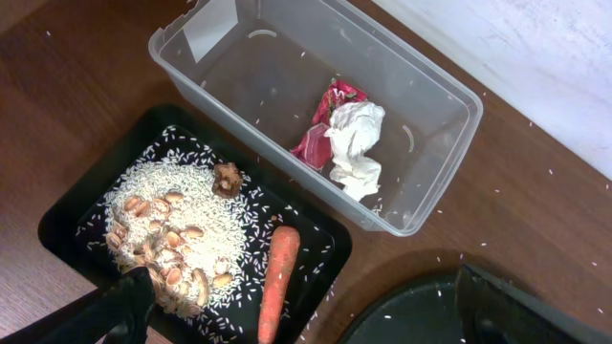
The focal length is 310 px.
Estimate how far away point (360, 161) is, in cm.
38.6
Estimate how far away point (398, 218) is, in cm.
33.6
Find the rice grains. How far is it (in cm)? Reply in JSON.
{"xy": [183, 220], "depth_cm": 34.7}
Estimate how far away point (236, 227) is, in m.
0.358
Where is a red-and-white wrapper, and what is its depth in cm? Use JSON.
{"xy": [325, 125], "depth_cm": 39.2}
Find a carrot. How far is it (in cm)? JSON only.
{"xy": [278, 281], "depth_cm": 32.6}
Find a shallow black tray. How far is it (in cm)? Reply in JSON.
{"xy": [77, 215], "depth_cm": 33.3}
